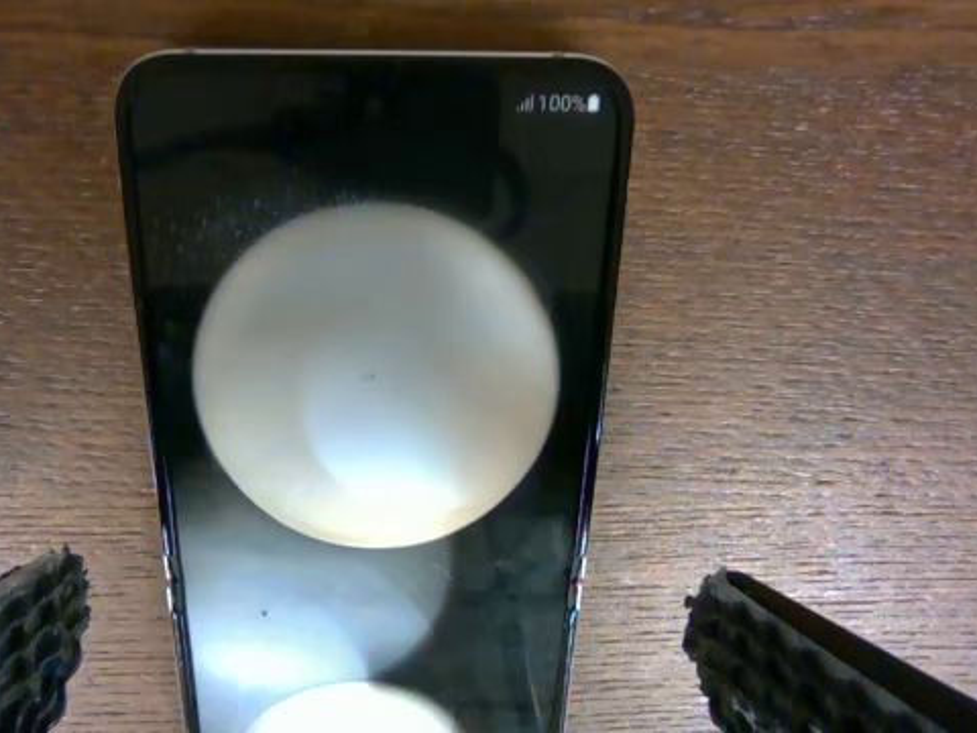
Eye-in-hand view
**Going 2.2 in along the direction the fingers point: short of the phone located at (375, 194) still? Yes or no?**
no

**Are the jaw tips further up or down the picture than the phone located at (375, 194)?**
down

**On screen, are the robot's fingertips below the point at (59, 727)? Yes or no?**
no

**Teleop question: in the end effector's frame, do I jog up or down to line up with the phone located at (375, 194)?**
up

